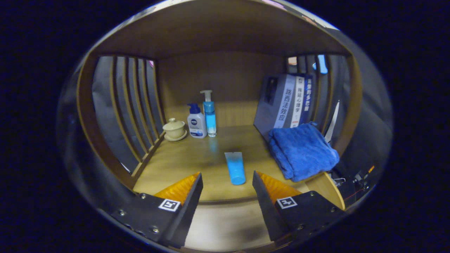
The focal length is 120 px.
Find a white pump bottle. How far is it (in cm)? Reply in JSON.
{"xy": [197, 121], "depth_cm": 37.1}
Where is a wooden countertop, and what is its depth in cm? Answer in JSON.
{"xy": [182, 158], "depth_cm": 30.4}
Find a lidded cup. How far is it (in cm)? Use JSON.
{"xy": [174, 129], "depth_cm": 35.9}
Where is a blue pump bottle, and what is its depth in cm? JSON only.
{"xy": [209, 112], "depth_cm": 37.4}
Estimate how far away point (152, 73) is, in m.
0.304
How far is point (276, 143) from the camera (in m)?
0.283
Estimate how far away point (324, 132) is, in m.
0.259
